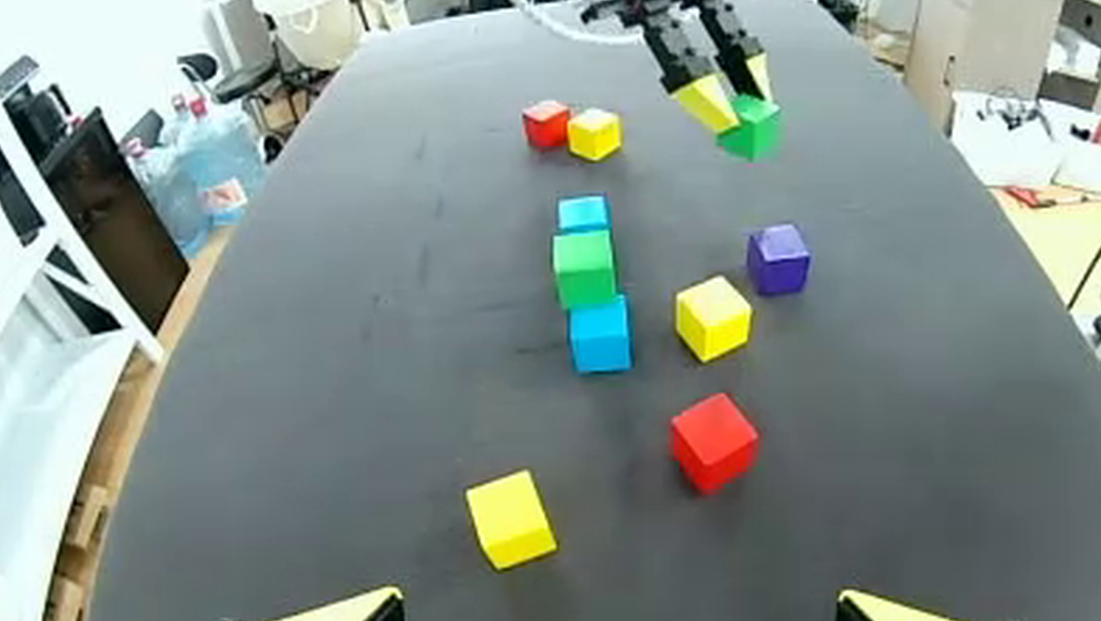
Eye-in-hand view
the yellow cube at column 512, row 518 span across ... 3.2 centimeters.
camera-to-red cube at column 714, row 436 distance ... 26.9 centimeters.
